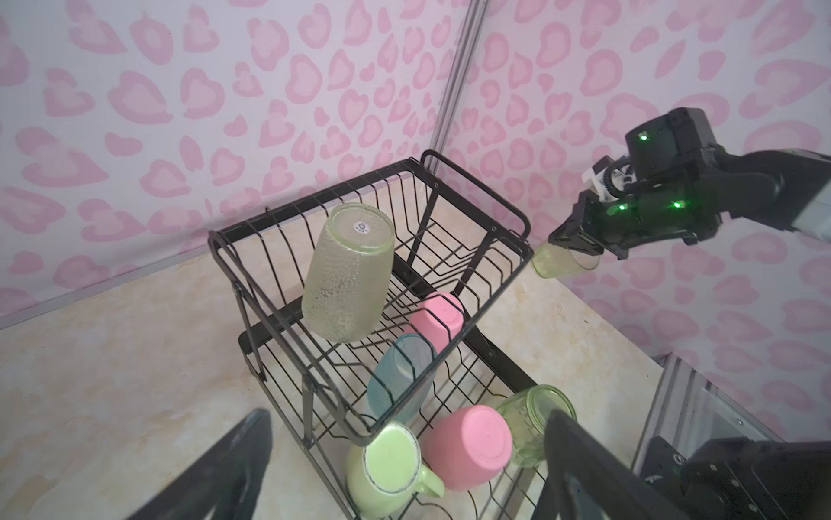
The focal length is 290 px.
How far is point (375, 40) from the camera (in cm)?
54.5
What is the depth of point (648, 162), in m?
0.34
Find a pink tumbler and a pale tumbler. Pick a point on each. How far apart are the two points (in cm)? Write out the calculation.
Pink tumbler: at (465, 450), depth ≈ 30.3 cm
Pale tumbler: at (347, 280), depth ≈ 22.1 cm
Difference in the image plane ≈ 20.2 cm
Depth difference = 30.3 - 22.1 = 8.2 cm
Distance = sqrt(difference in the image plane^2 + depth difference^2) = sqrt(20.2^2 + 8.2^2) = 21.8 cm
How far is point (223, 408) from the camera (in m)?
0.39
